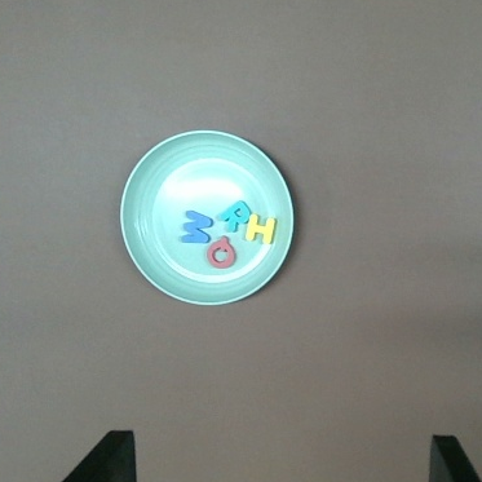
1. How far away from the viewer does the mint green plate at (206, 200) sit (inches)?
roughly 23.3 in
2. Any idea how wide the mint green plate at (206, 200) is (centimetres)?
roughly 19.8 cm
